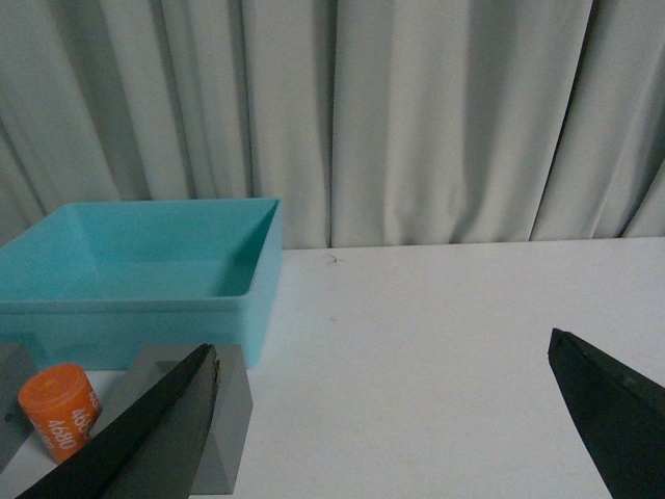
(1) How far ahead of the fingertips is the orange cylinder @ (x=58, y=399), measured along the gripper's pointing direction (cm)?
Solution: 14cm
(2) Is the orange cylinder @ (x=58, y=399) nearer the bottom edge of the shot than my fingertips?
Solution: yes
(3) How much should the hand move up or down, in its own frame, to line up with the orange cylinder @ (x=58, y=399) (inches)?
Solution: 7in down
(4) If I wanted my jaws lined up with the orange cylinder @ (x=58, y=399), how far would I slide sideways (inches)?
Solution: 9in left
